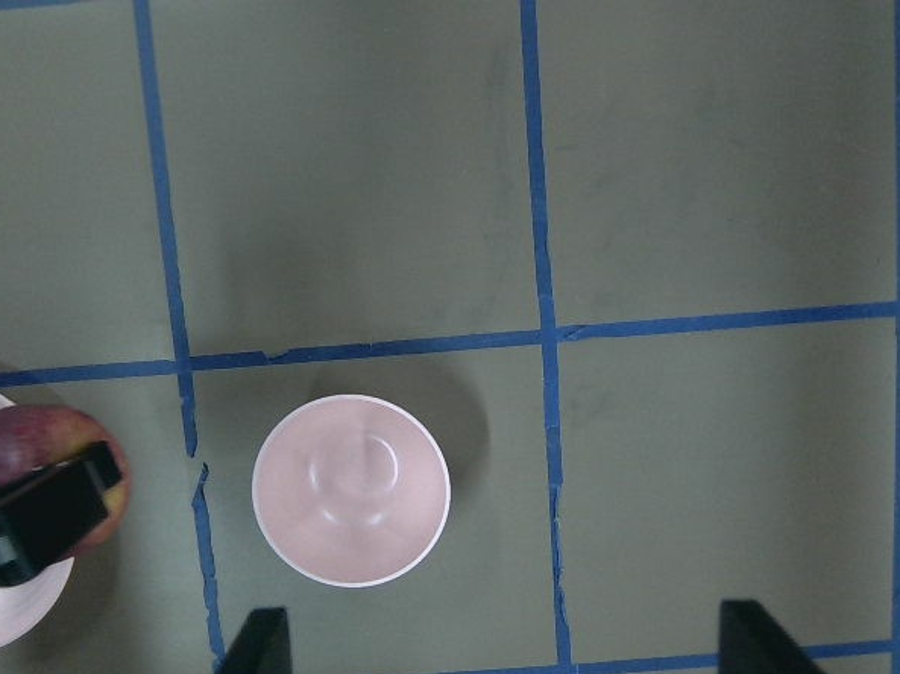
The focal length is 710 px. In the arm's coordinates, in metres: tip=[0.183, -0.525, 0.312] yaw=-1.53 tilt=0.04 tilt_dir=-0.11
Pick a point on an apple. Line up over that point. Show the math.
Apple: pixel (17, 439)
Going straight down, the gripper lands at: (467, 424)
Error right in the image ≈ -0.204 m
Error up in the image ≈ 0.019 m, ignoring height (the point only appears below the landing spot because of the viewpoint)
Image right, in the arm's axes = (cos(yaw), sin(yaw)) = (cos(-1.53), sin(-1.53)) = (0.041, -0.999)
Image up, in the arm's axes = (-sin(yaw), cos(yaw)) = (0.999, 0.041)
Move = error right * image right + error up * image up = -0.204 * (0.041, -0.999) + 0.019 * (0.999, 0.041) = (0.011, 0.205) m
Goal = tip + move = (0.183, -0.525) + (0.011, 0.205) = (0.194, -0.320) m
Length of the move = sqrt(0.011^2 + 0.205^2) = 0.205 m
Lined up already (within 0.02 m)? 0.205 >= 0.02, so no
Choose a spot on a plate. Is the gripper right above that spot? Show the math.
Plate: pixel (351, 486)
Going straight down, the gripper lands at: (467, 424)
Error right in the image ≈ -0.079 m
Error up in the image ≈ -0.041 m
Image right, in the arm's axes = (cos(yaw), sin(yaw)) = (cos(-1.53), sin(-1.53)) = (0.041, -0.999)
Image up, in the arm's axes = (-sin(yaw), cos(yaw)) = (0.999, 0.041)
Move = error right * image right + error up * image up = -0.079 * (0.041, -0.999) + (-0.041) * (0.999, 0.041) = (-0.044, 0.077) m
Goal = tip + move = (0.183, -0.525) + (-0.044, 0.077) = (0.139, -0.448) m
Length of the move = sqrt((-0.044)^2 + 0.077^2) = 0.089 m
Lined up (within 0.02 m)? 0.089 >= 0.02, so no
